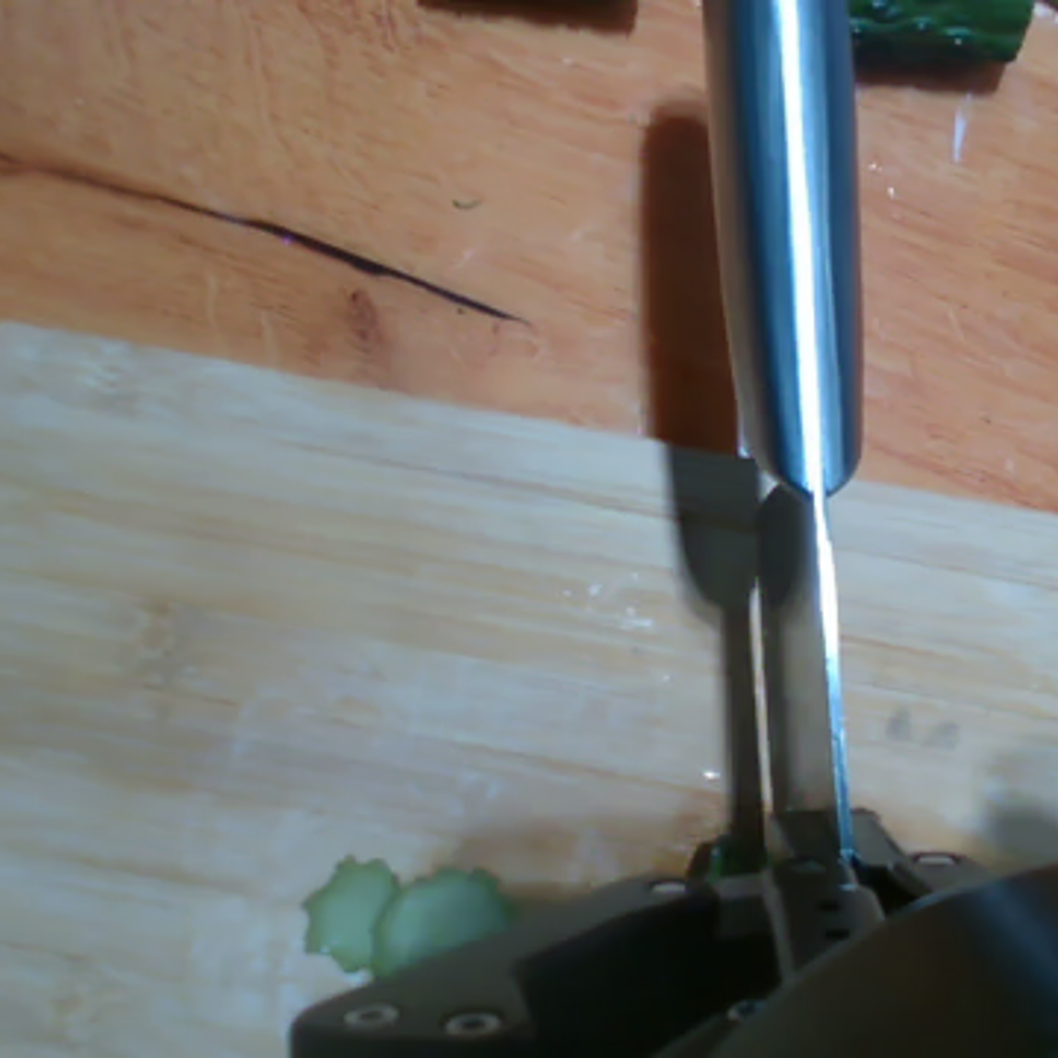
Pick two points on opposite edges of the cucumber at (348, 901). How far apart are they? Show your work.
Physical size ≈ 1.9 cm
Endpoints: (330, 957), (361, 865)
Size in the image = √((361 - 330)² + (957 - 865)²) = 97 px
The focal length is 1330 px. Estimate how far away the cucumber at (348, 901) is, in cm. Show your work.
Distance from the camera = focal length × physical size / size in the image = 1330 × 1.9 / 97 = 26.1 cm
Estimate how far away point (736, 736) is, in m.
0.28
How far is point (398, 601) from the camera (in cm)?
28.8
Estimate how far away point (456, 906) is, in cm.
26.5
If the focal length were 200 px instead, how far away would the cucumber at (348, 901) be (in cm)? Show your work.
Distance from the camera = focal length × physical size / size in the image = 200 × 1.9 / 97 = 3.9 cm
